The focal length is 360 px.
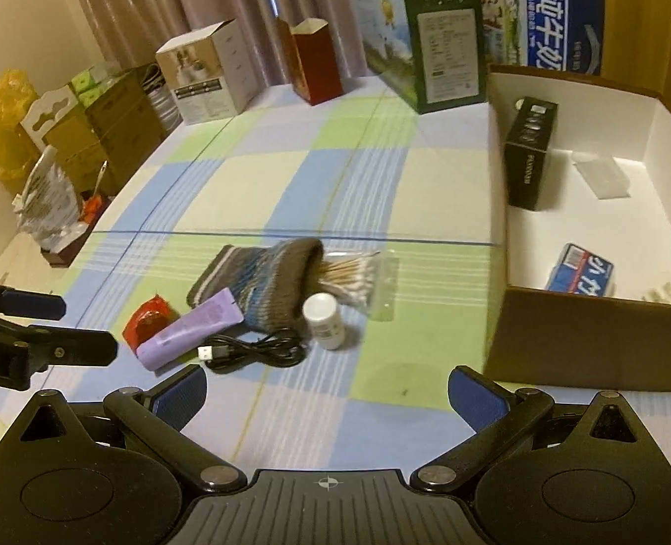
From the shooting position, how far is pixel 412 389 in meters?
0.27

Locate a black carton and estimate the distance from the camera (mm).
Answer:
(530, 155), 312 mm

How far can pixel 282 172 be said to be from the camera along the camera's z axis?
19.75 inches

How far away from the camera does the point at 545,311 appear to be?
0.18 metres

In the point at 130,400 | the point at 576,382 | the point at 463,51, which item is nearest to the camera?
the point at 130,400

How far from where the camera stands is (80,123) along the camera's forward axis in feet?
3.10

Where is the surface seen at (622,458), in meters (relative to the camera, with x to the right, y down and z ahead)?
(0.057, 0.036, 0.050)

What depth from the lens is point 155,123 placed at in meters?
1.32

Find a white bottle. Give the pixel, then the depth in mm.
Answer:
(324,321), 279 mm

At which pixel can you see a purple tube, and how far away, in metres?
(190, 331), 0.320 metres

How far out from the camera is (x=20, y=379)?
112 millimetres

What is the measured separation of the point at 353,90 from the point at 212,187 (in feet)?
1.08

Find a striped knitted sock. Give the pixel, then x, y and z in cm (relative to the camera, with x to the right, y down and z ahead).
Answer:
(269, 279), at (-5.8, 0.6, 32.7)

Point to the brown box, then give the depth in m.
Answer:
(601, 338), 0.180 m

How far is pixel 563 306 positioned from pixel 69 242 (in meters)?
1.23

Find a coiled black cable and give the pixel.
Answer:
(259, 351)

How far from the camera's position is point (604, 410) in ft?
0.23

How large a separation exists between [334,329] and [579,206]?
1.004 feet

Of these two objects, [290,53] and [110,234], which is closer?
[110,234]

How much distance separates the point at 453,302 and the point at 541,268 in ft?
0.32

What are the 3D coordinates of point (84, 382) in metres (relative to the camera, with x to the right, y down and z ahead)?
(-0.280, 0.123, 0.334)

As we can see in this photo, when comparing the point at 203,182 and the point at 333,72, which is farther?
the point at 333,72

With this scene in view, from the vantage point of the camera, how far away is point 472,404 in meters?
0.10
